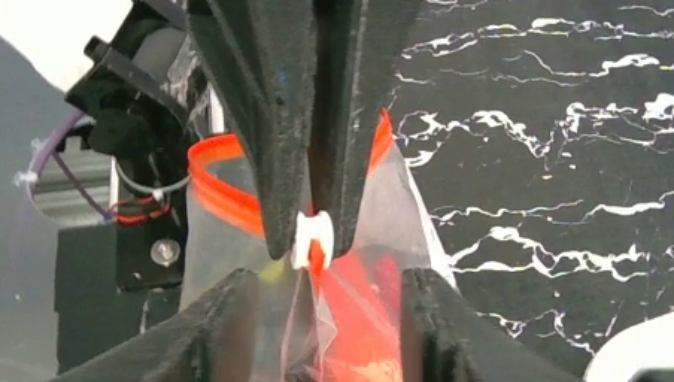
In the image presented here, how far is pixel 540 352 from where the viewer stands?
0.424 m

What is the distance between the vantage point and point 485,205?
484 mm

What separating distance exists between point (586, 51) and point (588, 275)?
218mm

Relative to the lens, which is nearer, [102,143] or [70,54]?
[70,54]

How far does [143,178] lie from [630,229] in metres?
0.356

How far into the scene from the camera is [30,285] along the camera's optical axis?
453 mm

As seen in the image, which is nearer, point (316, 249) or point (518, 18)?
point (316, 249)

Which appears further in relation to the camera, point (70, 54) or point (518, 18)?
point (518, 18)

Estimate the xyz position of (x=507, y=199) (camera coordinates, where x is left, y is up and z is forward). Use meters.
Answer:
(-0.130, -0.006, 0.486)

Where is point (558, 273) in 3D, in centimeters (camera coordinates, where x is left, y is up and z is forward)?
(-15.8, -5.9, 45.3)

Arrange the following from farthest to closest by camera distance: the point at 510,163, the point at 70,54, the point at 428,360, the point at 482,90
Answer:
the point at 482,90, the point at 510,163, the point at 70,54, the point at 428,360

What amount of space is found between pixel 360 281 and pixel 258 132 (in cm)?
5.1

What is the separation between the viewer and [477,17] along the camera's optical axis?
0.586 metres

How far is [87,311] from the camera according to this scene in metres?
0.442

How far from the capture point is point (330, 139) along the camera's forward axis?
6.57 inches

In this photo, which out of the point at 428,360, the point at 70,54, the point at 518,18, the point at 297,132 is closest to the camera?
the point at 428,360

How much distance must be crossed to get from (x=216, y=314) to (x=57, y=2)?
30.1 cm

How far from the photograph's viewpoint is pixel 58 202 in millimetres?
488

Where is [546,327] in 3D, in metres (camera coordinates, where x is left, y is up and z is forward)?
(-0.143, -0.093, 0.433)

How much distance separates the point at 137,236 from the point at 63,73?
0.441ft

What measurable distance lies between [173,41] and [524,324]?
0.952ft

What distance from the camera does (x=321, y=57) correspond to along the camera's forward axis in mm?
168

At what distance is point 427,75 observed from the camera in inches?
21.63
